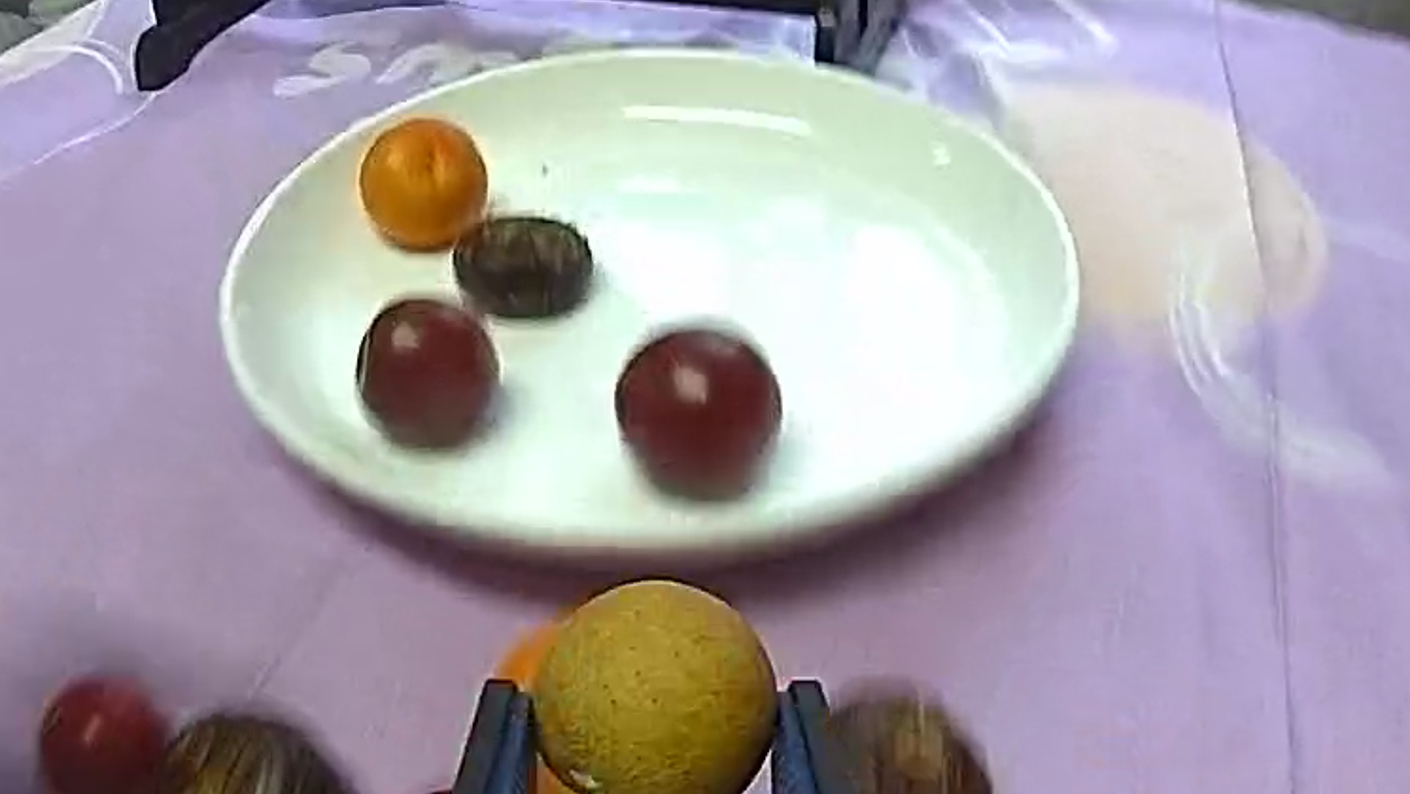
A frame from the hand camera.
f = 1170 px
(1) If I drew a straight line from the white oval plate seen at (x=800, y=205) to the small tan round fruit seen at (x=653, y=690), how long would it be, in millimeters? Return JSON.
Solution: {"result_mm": 312}
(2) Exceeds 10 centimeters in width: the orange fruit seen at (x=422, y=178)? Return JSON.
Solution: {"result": false}
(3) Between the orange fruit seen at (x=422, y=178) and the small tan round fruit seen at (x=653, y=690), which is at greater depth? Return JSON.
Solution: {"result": "orange fruit"}
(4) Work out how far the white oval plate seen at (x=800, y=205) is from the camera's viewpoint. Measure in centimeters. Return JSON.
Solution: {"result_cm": 40.0}
